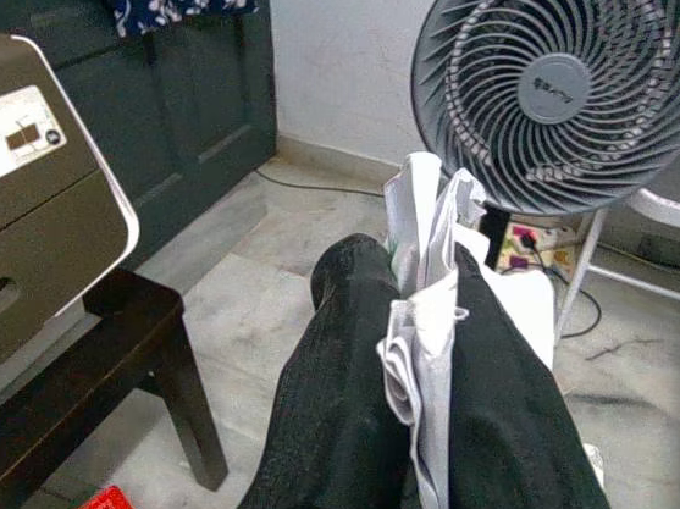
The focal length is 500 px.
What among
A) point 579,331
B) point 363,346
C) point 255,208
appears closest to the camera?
point 363,346

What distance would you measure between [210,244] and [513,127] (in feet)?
3.080

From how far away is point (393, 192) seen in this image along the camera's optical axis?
96 millimetres

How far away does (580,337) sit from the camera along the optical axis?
3.457 ft

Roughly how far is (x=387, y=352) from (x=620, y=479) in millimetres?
980

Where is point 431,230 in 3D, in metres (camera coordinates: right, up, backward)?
(0.016, 0.004, -0.085)

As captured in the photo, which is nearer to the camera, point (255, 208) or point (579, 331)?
point (579, 331)

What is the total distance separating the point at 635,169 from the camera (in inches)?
17.14

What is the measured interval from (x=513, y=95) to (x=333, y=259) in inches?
16.25

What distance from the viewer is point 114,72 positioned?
0.972 m

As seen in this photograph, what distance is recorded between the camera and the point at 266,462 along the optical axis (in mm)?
59

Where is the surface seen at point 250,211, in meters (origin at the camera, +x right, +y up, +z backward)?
(-0.240, 0.115, -1.351)

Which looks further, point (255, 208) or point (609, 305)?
point (255, 208)

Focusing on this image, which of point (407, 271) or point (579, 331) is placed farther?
point (579, 331)

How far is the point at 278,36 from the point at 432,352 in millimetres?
1446

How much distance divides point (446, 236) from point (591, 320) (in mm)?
1151

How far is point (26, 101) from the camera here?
0.388 m

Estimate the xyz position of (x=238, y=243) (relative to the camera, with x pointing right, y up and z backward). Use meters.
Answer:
(-0.255, 0.027, -1.264)

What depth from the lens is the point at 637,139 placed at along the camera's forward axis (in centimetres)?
42.6

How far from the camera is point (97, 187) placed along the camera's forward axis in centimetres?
44.7

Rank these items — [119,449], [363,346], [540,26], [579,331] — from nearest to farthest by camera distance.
[363,346] → [540,26] → [119,449] → [579,331]

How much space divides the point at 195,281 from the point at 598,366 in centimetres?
88.7

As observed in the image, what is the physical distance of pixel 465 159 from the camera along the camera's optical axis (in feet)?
1.607
